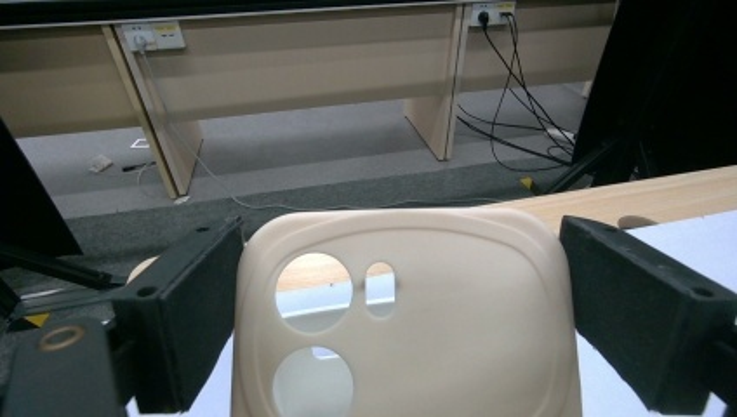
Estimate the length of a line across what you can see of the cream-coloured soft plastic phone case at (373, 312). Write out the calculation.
Actual size ≈ 7.8 cm
Edge pixels: (237, 312), (571, 312)
Size in pixels = 571 - 237 = 334 px
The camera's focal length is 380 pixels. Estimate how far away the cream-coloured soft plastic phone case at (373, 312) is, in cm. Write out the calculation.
Distance = focal length · actual size / size in pixels = 380 · 7.8 / 334 = 8.9 cm
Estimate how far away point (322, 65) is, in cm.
146.6
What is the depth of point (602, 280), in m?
0.081
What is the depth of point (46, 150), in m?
1.987
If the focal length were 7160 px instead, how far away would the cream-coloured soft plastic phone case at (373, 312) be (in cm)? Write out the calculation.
Distance = focal length · actual size / size in pixels = 7160 · 7.8 / 334 = 167.2 cm
